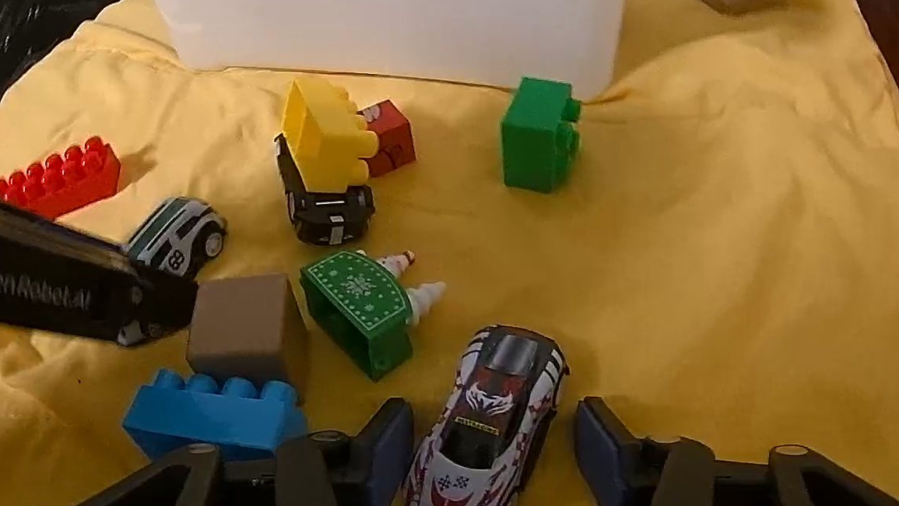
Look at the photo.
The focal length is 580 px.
1. Relative to the brown cube @ (245,327), is the white-and-red car up or down in the image?
down
2. Keeping the small red block @ (389,136) where it is, which way must the green block @ (540,132) be moved to reach it, right or left?
left
3. Determine whether the small red block @ (389,136) is down or up from the white-and-red car in the image.
up
4. In the image, is the blue brick @ (214,412) up or down from the brown cube @ (245,327)?
down
